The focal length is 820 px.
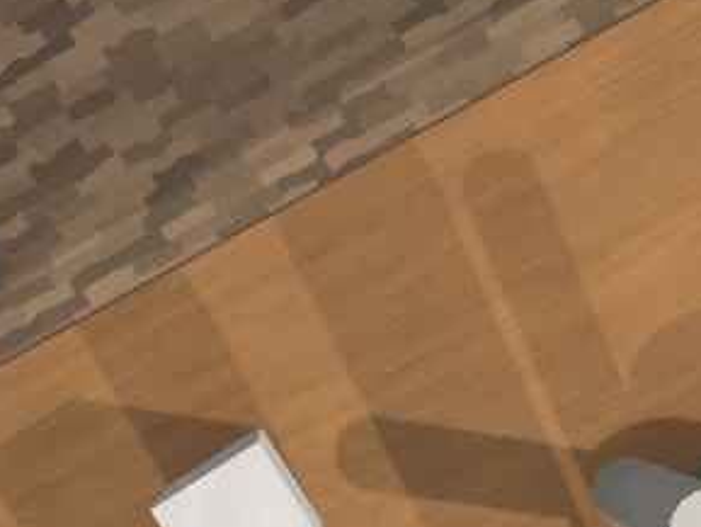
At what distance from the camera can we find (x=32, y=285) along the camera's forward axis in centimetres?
100.0

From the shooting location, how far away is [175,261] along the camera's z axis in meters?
1.019

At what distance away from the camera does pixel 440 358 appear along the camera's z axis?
0.392 metres

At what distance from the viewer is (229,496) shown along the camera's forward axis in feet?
1.069

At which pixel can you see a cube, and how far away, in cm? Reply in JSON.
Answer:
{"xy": [241, 523], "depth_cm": 32.5}

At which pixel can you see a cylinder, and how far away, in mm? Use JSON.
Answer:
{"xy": [677, 516], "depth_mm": 318}

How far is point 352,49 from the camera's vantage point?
1.061 m

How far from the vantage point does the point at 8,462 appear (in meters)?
0.369

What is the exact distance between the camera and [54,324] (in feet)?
3.275

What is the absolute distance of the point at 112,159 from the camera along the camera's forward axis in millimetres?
1023
